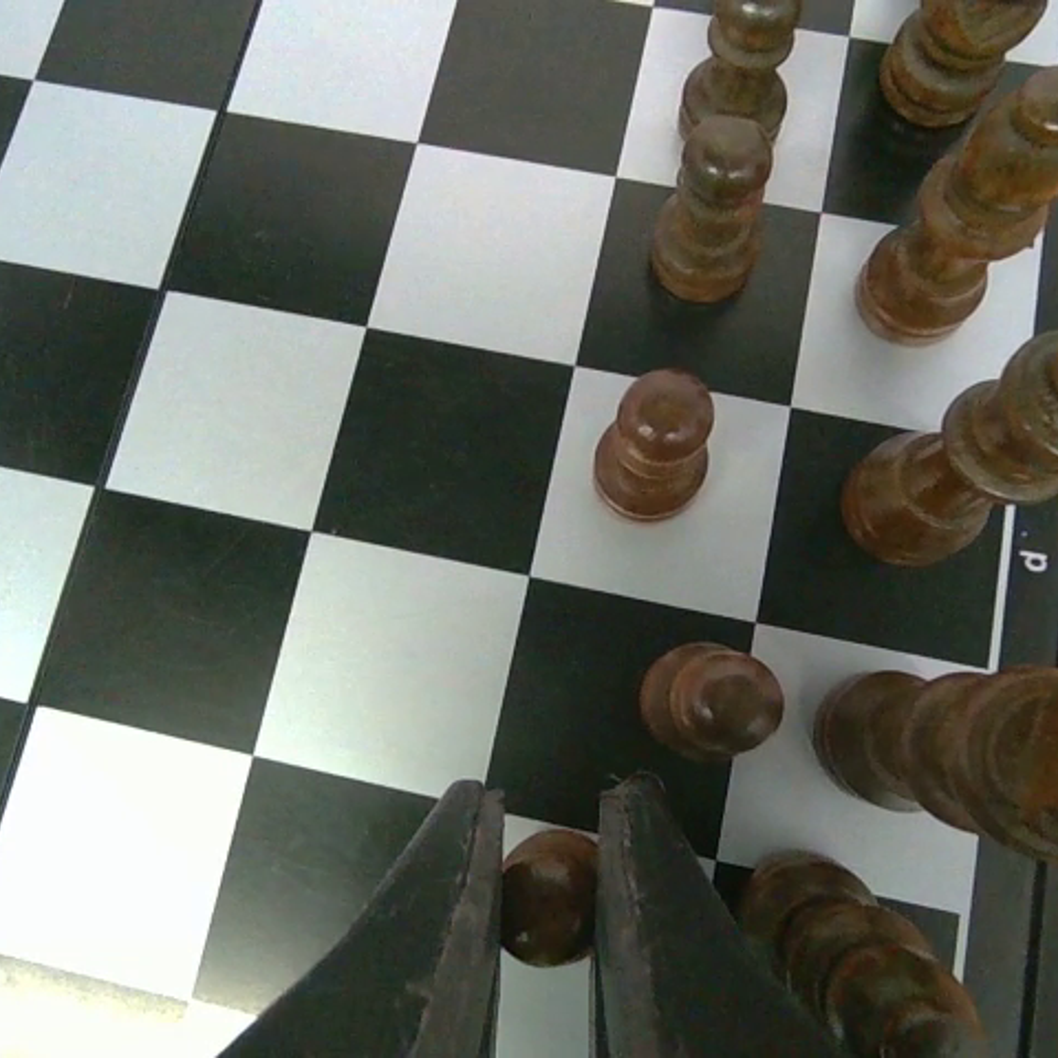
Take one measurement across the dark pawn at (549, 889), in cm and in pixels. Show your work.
True size ≈ 1.5 cm
Opposite edges: (545, 967), (553, 828)
Apparent size = √((553 − 545)² + (967 − 828)²) = 139 px
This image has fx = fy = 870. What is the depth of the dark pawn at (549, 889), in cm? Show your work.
Depth = focal length × true size / apparent size = 870 × 1.5 / 139 = 9.4 cm
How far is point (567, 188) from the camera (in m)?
0.13
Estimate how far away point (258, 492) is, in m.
0.12
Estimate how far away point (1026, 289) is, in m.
0.13
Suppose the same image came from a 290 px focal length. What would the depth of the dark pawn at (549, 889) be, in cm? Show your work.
Depth = focal length × true size / apparent size = 290 × 1.5 / 139 = 3.1 cm
